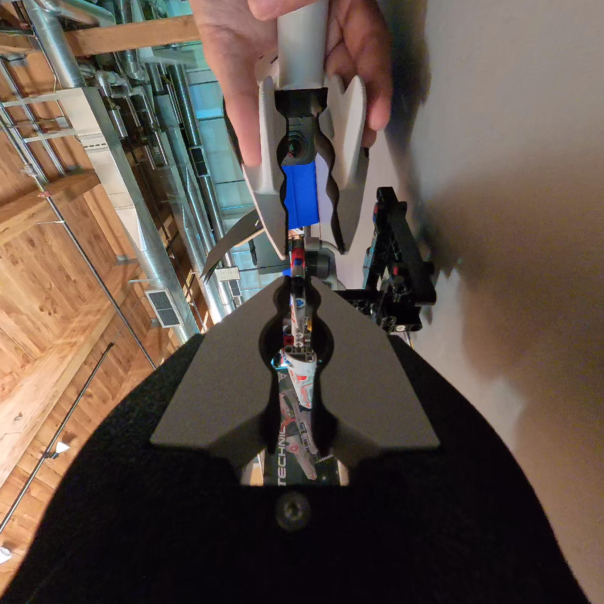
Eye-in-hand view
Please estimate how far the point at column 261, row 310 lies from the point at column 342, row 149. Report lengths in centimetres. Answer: 10.8
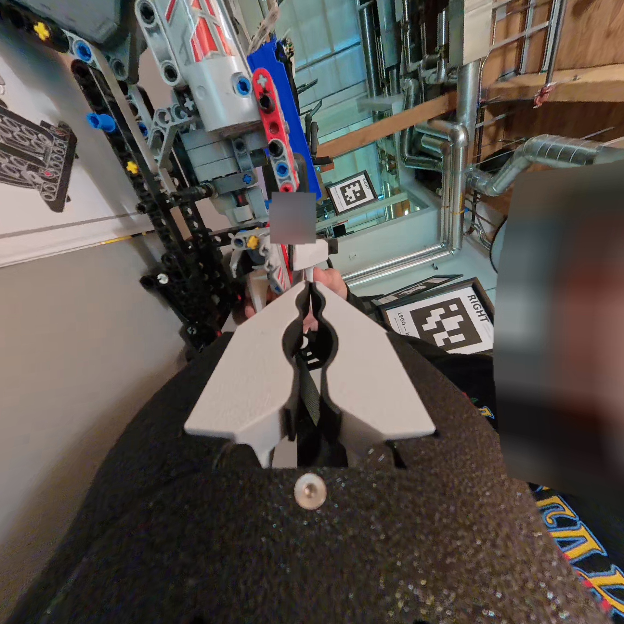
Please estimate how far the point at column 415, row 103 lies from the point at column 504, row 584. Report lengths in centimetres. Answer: 560.8
